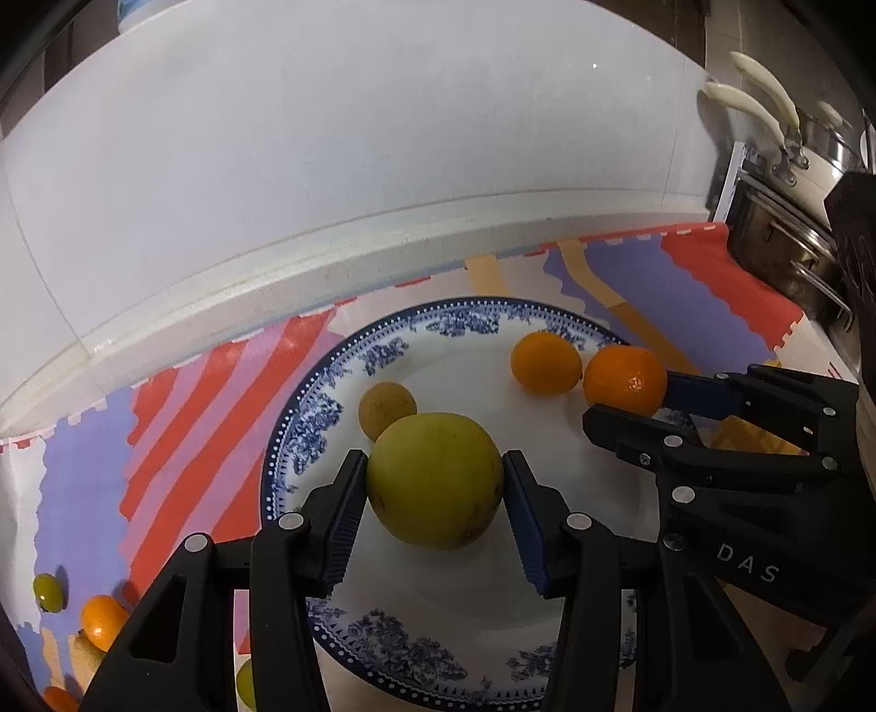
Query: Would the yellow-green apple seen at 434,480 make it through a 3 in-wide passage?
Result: yes
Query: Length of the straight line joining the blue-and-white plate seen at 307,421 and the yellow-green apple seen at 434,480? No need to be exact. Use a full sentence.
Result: As the crow flies, the blue-and-white plate seen at 307,421 to the yellow-green apple seen at 434,480 is 4 in.
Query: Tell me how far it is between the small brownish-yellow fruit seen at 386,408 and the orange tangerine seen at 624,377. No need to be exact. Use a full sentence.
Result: The distance of the small brownish-yellow fruit seen at 386,408 from the orange tangerine seen at 624,377 is about 4 in.
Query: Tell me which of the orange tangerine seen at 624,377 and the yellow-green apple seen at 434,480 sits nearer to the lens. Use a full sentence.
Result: Checking the orange tangerine seen at 624,377 against the yellow-green apple seen at 434,480, the one with less depth is the yellow-green apple.
